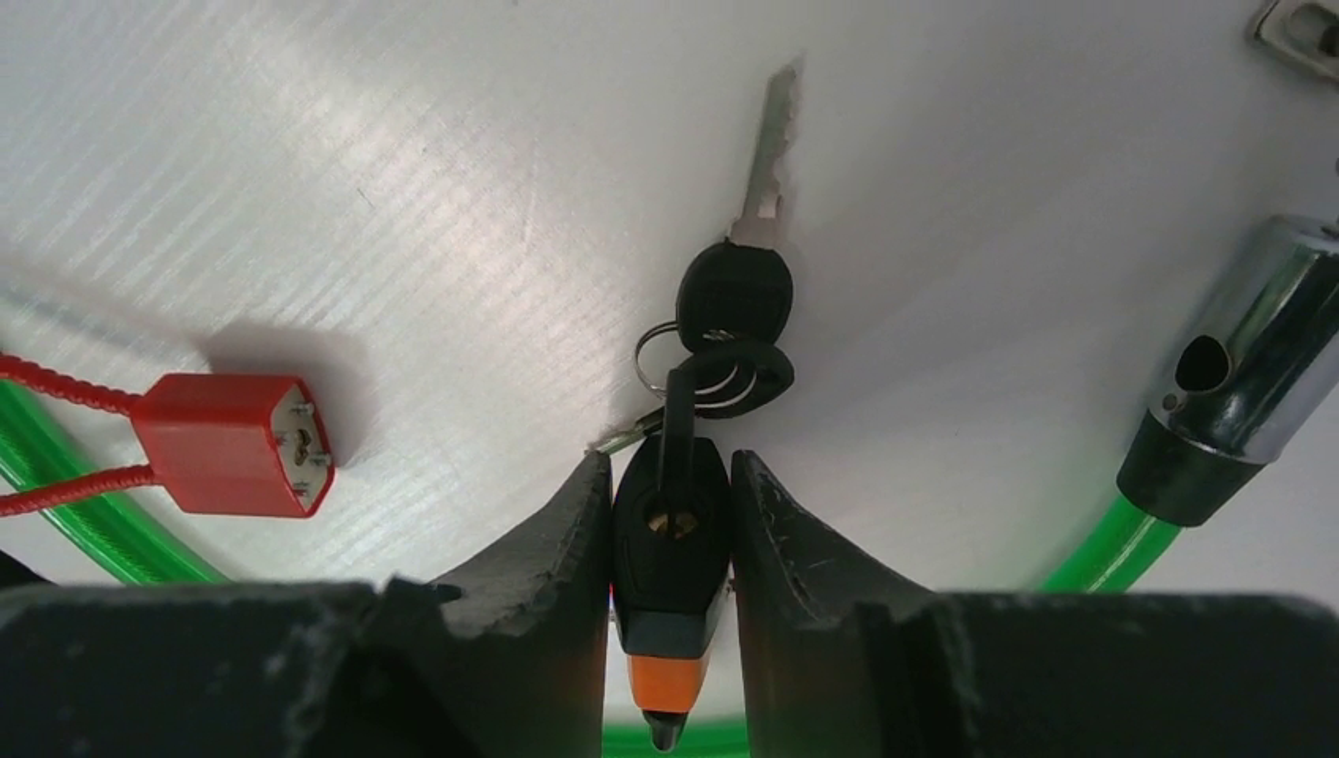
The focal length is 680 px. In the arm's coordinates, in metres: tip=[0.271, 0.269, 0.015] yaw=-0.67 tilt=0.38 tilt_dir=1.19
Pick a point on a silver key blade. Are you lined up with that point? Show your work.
Silver key blade: at (755, 232)
Spot straight below the gripper: (671, 461)
Offset right in the picture ≈ 0.016 m
Offset up in the picture ≈ 0.049 m
Picture right, in the arm's axes = (cos(yaw), sin(yaw)) = (cos(-0.67), sin(-0.67)) = (0.784, -0.621)
Picture up, in the arm's axes = (-sin(yaw), cos(yaw)) = (0.621, 0.784)
Move = offset right * picture right + offset up * picture up = 0.016 * (0.784, -0.621) + 0.049 * (0.621, 0.784) = (0.043, 0.028) m
Goal = tip + move = (0.271, 0.269) + (0.043, 0.028) = (0.314, 0.297) m
Distance to move = sqrt(0.043^2 + 0.028^2) = 0.051 m
Lined up (within 0.02 m)? 0.051 >= 0.02, so no
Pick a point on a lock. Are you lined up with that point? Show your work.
Lock: at (1248, 379)
Spot straight below the gripper: (671, 461)
Offset right in the picture ≈ 0.103 m
Offset up in the picture ≈ 0.031 m
Picture right, in the arm's axes = (cos(yaw), sin(yaw)) = (cos(-0.67), sin(-0.67)) = (0.784, -0.621)
Picture up, in the arm's axes = (-sin(yaw), cos(yaw)) = (0.621, 0.784)
Move = offset right * picture right + offset up * picture up = 0.103 * (0.784, -0.621) + 0.031 * (0.621, 0.784) = (0.100, -0.040) m
Goal = tip + move = (0.271, 0.269) + (0.100, -0.040) = (0.371, 0.229) m
Distance to move = sqrt(0.100^2 + (-0.040)^2) = 0.108 m
Lined up (within 0.02 m)? 0.108 >= 0.02, so no
